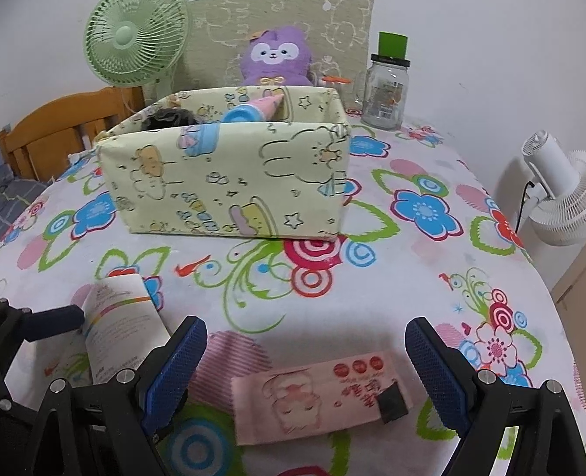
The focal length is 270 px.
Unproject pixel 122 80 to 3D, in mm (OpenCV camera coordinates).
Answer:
(-314, -288, 356)

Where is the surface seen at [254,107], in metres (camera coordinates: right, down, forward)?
(-0.028, -0.091, 0.170)

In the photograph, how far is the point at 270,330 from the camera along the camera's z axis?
16.0 cm

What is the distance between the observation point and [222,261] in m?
0.20

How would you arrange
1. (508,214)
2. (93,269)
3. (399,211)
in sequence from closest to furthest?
(93,269)
(399,211)
(508,214)

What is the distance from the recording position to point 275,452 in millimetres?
104

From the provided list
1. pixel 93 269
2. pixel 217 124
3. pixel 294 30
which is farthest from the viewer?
pixel 294 30

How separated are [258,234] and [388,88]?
37.5 cm

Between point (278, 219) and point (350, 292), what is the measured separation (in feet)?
0.25

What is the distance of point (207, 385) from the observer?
13.0cm

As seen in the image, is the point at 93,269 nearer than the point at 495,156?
Yes

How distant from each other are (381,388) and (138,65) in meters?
0.54

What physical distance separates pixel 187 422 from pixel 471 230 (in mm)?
295

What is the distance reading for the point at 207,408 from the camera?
0.12 metres

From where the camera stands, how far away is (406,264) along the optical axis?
20.2 cm

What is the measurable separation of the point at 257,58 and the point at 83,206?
1.293ft

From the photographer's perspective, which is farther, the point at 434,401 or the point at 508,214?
the point at 508,214

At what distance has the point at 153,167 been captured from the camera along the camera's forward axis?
0.555ft

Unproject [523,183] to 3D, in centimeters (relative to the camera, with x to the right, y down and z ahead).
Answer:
(69.4, -17.6, 57.9)

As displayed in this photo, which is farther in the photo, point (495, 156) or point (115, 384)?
point (495, 156)

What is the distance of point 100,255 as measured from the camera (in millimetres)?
206

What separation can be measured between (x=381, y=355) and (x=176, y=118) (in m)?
0.24

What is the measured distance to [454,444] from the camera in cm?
9.6
